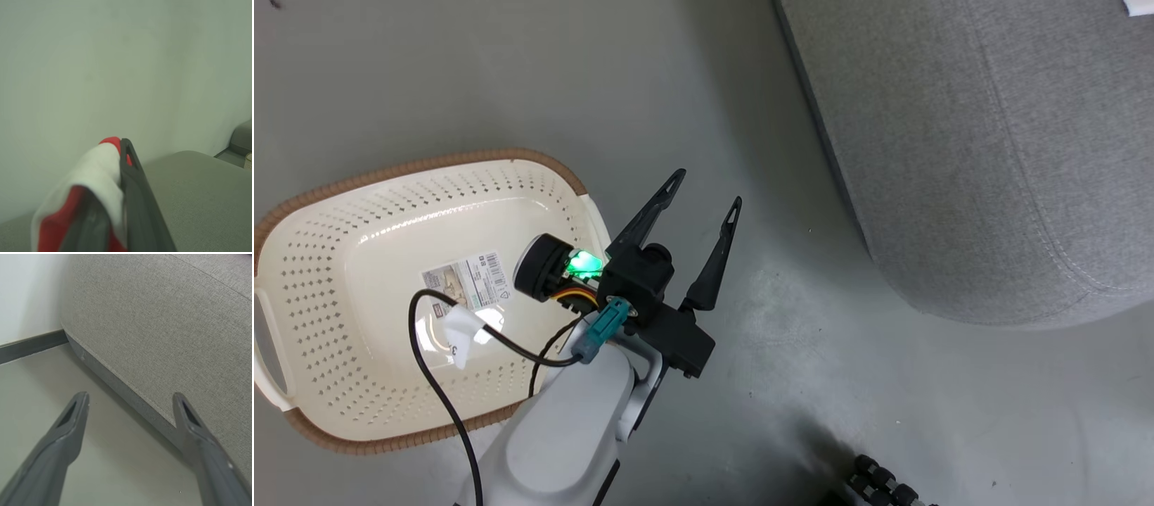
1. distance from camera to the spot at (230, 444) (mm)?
About 297 millimeters.
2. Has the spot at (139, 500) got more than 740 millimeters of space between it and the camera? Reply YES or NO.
NO.
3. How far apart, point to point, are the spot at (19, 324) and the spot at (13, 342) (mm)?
About 45 millimeters.
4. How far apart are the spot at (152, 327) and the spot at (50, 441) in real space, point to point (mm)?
About 265 millimeters.
